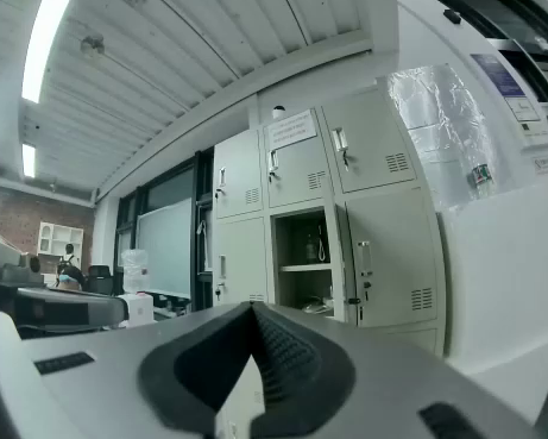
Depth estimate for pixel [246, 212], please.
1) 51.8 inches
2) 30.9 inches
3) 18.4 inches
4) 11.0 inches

2

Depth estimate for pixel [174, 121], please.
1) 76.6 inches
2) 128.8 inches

1

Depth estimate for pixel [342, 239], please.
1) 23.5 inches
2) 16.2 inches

1

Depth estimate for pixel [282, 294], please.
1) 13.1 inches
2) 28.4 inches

2

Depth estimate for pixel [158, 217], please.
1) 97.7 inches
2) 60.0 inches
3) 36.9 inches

1

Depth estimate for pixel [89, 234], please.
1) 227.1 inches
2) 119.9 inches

2

